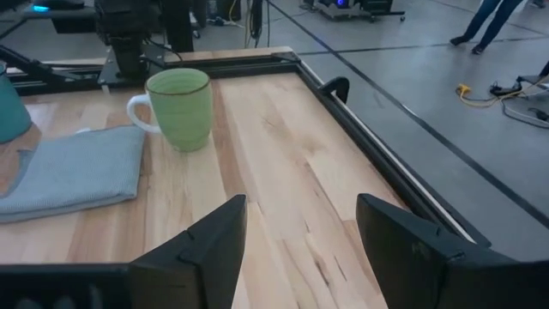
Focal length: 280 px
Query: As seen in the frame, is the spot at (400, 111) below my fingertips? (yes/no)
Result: no
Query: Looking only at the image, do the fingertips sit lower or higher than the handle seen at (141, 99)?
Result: lower
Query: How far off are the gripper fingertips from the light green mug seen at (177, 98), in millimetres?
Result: 300
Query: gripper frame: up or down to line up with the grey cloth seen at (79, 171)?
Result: down
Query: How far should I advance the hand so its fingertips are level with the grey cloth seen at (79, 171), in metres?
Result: 0.237
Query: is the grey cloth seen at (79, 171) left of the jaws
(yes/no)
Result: yes
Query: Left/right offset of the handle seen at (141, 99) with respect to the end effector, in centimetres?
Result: left by 19.8
